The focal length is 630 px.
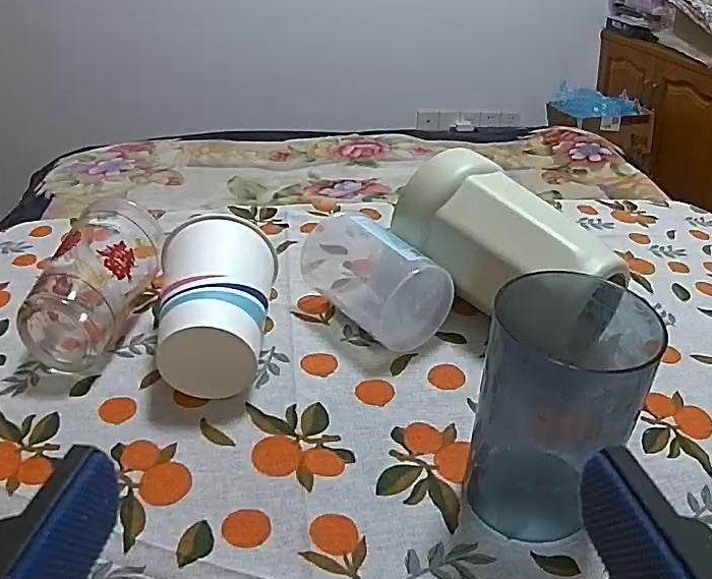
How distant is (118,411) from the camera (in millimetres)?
304

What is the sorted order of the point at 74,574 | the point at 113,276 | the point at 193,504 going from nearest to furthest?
the point at 74,574 < the point at 193,504 < the point at 113,276

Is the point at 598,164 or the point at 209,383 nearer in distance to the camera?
the point at 209,383

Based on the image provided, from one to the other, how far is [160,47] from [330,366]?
204.7cm

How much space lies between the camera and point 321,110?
227.2cm

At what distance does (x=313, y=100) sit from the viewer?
2.248 metres

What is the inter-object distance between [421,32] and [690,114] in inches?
39.76

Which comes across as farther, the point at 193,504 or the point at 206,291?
the point at 206,291

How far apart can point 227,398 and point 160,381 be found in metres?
0.041

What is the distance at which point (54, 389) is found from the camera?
0.313m

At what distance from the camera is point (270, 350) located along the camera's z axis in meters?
0.357

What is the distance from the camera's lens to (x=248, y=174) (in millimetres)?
1318

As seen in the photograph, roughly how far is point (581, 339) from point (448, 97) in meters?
2.258

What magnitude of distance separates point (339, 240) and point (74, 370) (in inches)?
6.73

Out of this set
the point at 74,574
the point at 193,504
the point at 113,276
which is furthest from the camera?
the point at 113,276

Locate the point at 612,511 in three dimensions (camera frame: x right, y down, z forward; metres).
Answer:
(0.044, 0.038, 0.097)

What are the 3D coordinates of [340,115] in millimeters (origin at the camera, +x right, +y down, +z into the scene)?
(-59, -655, 2292)

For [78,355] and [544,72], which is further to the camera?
[544,72]

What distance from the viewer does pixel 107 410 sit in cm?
30.4

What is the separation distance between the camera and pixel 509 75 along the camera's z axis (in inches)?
90.57

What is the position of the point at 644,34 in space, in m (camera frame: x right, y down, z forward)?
(1.068, -0.940, 1.994)

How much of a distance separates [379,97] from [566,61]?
2.554 ft

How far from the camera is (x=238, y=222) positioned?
35.1 cm
